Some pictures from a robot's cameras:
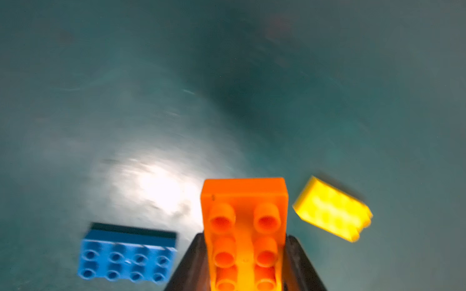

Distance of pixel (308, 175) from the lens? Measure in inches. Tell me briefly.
6.8 inches from the camera.
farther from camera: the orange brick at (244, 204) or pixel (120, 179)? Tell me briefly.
Pixel (120, 179) is further.
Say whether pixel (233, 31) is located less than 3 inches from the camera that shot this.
No
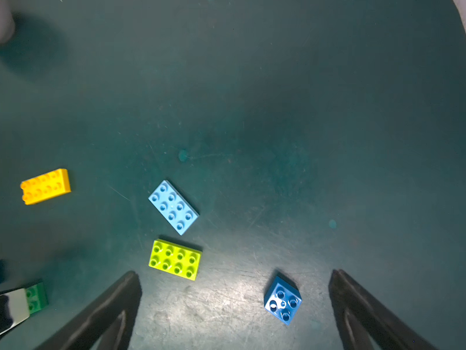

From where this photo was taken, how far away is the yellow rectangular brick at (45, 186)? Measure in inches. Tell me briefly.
Roughly 11.1 inches from the viewpoint.
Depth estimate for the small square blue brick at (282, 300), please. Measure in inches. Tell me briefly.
The small square blue brick at (282, 300) sits about 9.3 inches away.
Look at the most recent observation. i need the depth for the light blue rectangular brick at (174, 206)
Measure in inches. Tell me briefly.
Looks like 10.3 inches.
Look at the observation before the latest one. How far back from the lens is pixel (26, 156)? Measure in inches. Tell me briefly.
It's about 5.6 inches away.
